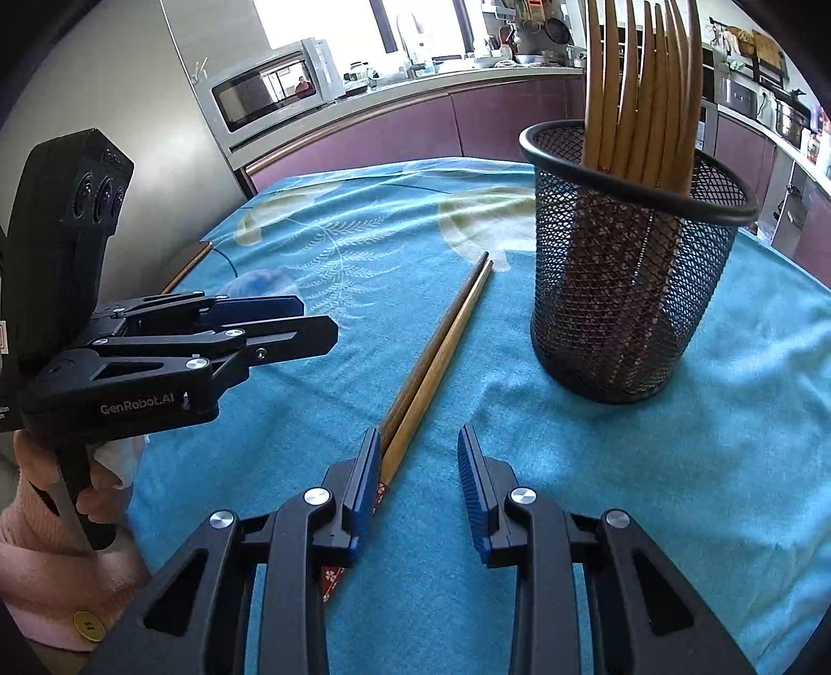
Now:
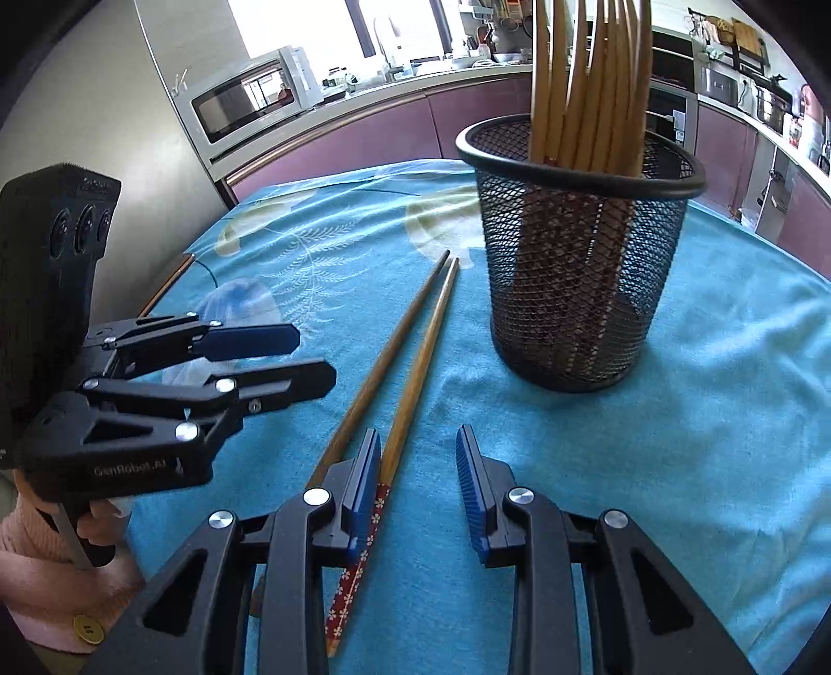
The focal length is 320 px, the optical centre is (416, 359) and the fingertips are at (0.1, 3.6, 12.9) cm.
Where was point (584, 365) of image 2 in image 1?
[627, 378]
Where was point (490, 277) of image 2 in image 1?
[536, 282]
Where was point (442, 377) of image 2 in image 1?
[482, 382]
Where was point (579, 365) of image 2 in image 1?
[622, 377]
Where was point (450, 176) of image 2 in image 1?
[482, 175]
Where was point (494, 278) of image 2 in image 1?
[541, 283]
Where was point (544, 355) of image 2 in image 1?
[590, 366]
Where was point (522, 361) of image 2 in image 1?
[567, 371]
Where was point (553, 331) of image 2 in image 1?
[600, 342]
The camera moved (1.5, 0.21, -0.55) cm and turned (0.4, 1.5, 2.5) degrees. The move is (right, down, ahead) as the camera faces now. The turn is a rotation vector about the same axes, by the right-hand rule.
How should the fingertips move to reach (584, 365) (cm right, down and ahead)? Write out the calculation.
Same point in image 1: (627, 378)
Lens distortion: too large to triangulate
Depth by eye ≈ 11.7 cm
Right of the camera ≈ 6.8 cm
Down from the camera ≈ 0.3 cm
From the fingertips = (right, down, depth) - fingertips = (6.8, 0.3, 11.7) - (0.1, 3.6, 12.9) = (6.7, -3.3, -1.2) cm
If I closed now, would that point be between the fingertips? no
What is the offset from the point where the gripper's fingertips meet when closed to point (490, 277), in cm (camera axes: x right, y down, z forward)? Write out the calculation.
Same point in image 1: (536, 282)
Lens distortion: too large to triangulate
Depth by eye ≈ 12.9 cm
Right of the camera ≈ 3.1 cm
Down from the camera ≈ -3.5 cm
From the fingertips = (right, down, depth) - fingertips = (3.1, -3.5, 12.9) - (0.1, 3.6, 12.9) = (3.0, -7.1, 0.0) cm
If I closed now, would that point be between the fingertips? no
